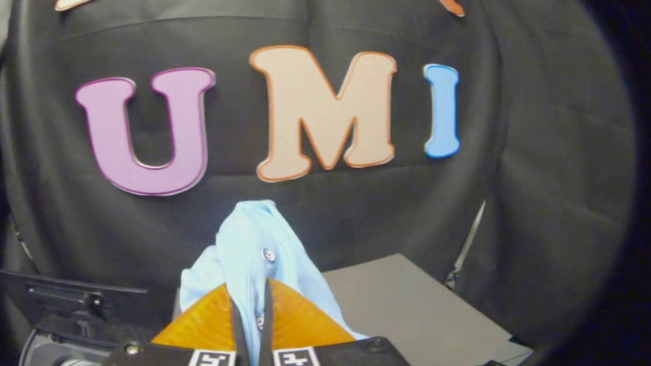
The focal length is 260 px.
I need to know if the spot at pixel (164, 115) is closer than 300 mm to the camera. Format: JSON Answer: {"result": false}
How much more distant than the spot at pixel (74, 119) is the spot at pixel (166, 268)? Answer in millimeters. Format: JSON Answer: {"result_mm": 185}
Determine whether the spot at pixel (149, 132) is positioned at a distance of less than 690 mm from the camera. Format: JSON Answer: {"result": true}
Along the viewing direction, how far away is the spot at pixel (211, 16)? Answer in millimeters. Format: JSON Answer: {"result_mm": 372}
